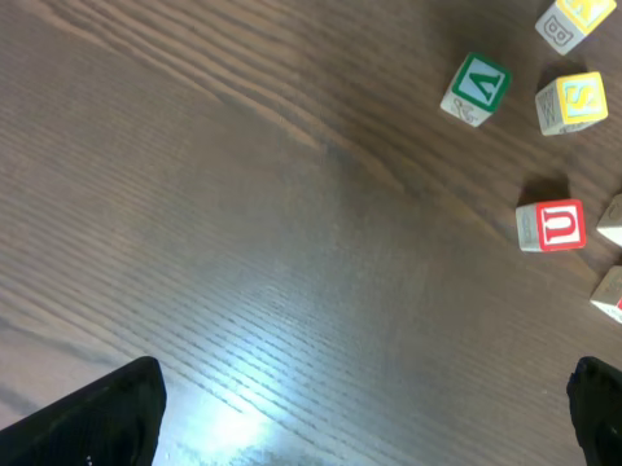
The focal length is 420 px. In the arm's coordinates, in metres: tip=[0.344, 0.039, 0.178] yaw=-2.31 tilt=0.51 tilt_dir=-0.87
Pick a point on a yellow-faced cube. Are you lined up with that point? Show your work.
Yellow-faced cube: pixel (572, 104)
Going straight down, the gripper lands at: (341, 297)
Offset right in the image ≈ 0.142 m
Offset up in the image ≈ 0.124 m
Image right, in the arm's axes = (cos(yaw), sin(yaw)) = (cos(-2.31), sin(-2.31)) = (-0.674, -0.739)
Image up, in the arm's axes = (-sin(yaw), cos(yaw)) = (0.739, -0.674)
Move = offset right × image right + offset up × image up = 0.142 × (-0.674, -0.739) + 0.124 × (0.739, -0.674) = (-0.004, -0.189) m
Target = tip + move = (0.344, 0.039) + (-0.004, -0.189) = (0.340, -0.150) m
Distance to move = √((-0.004)² + (-0.189)²) = 0.189 m
Lined up (within 0.02 m)? 0.189 ≥ 0.02, so no
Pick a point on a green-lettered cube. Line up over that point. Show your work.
Green-lettered cube: pixel (477, 89)
Going straight down, the gripper lands at: (341, 297)
Offset right in the image ≈ 0.082 m
Offset up in the image ≈ 0.131 m
Image right, in the arm's axes = (cos(yaw), sin(yaw)) = (cos(-2.31), sin(-2.31)) = (-0.674, -0.739)
Image up, in the arm's axes = (-sin(yaw), cos(yaw)) = (0.739, -0.674)
Move = offset right × image right + offset up × image up = 0.082 × (-0.674, -0.739) + 0.131 × (0.739, -0.674) = (0.042, -0.149) m
Target = tip + move = (0.344, 0.039) + (0.042, -0.149) = (0.386, -0.110) m
Distance to move = √(0.042² + (-0.149)²) = 0.155 m
Lined up already (within 0.02 m)? 0.155 ≥ 0.02, so no
